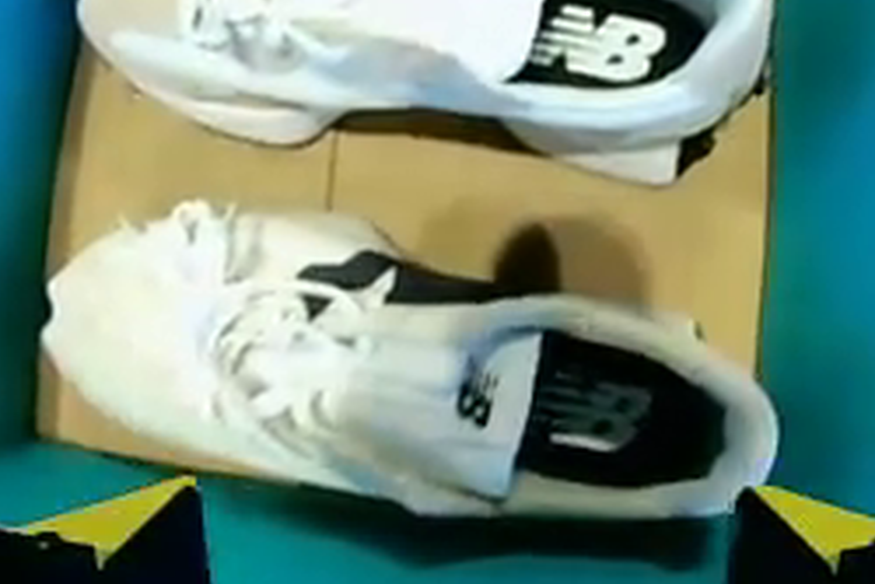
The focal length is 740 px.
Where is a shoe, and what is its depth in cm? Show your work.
Pixel: (274, 344)
Edges: (380, 499), (435, 275)
Span in the image = sqrt((435 - 380)^2 + (499 - 275)^2) = 231 px
Physical span ≈ 7.8 cm
Depth = focal length * physical span / span in the image = 740 * 7.8 / 231 = 25.0 cm
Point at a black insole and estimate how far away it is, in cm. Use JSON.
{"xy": [617, 417], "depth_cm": 28.6}
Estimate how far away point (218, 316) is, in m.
0.24
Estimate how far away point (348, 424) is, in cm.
22.7
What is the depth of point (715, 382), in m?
0.23
